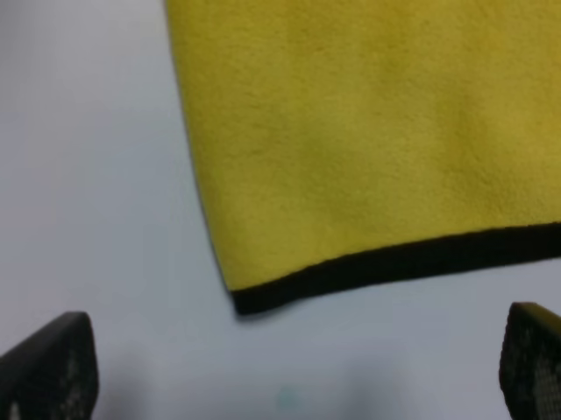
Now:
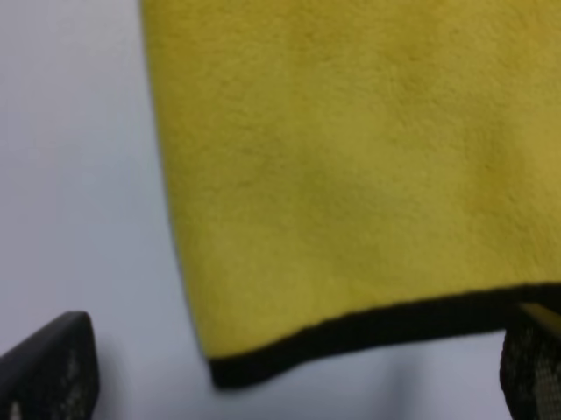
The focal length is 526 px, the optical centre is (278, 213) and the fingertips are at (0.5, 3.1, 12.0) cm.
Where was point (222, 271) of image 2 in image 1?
[240, 222]
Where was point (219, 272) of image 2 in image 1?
[238, 223]
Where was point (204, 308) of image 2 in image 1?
[227, 251]
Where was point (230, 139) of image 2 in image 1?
[243, 116]
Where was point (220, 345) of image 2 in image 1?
[240, 280]
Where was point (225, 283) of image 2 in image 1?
[243, 231]
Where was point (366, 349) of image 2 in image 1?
[361, 286]
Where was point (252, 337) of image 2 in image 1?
[265, 273]
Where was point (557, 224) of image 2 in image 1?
[517, 177]
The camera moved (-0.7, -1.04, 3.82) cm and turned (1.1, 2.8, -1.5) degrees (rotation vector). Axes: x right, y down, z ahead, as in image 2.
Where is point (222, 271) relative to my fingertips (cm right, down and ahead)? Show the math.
In image 1: (240, 222)
Lens distortion: small
With the camera's turn undone = (240, 222) rotated by (-1.1, -2.8, 1.5) degrees = (214, 231)
Shift in y = 231 - 271 = -40 px
Pixels from centre = 231 - 213 = 18 px
Depth = (focal length × move down - pixels from centre × move ahead) / shift = (526 × (-1.04) - 18 × 3.82) / (-40) = (-547.04 - 68.76) / (-40) = -615.8 / (-40) = 15.4 cm
Right of the camera = (x - centre x) × depth / focal length = (222 - 278) × 15.4 / 526 = -1.6 cm
Down from the camera = (y - centre y) × depth / focal length = (271 - 213) × 15.4 / 526 = 1.7 cm
From the fingertips = (right, down, depth) - fingertips = (-1.6, 1.7, 15.4) - (0.5, 3.1, 12.0) = (-2.1, -1.4, 3.4) cm
Between the fingers? no
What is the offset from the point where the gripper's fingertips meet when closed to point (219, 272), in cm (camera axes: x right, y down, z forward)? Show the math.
In image 1: (238, 223)
Lens distortion: small
With the camera's turn undone = (238, 223) rotated by (-1.1, -2.8, 1.5) degrees = (212, 232)
Shift in y = 232 - 272 = -40 px
Pixels from centre = 232 - 213 = 19 px
Depth = (focal length × move down - pixels from centre × move ahead) / shift = (526 × (-1.04) - 19 × 3.82) / (-40) = (-547.04 - 72.58) / (-40) = -619.62 / (-40) = 15.5 cm
Right of the camera = (x - centre x) × depth / focal length = (219 - 278) × 15.5 / 526 = -1.7 cm
Down from the camera = (y - centre y) × depth / focal length = (272 - 213) × 15.5 / 526 = 1.7 cm
From the fingertips = (right, down, depth) - fingertips = (-1.7, 1.7, 15.5) - (0.5, 3.1, 12.0) = (-2.2, -1.4, 3.5) cm
Between the fingers? no
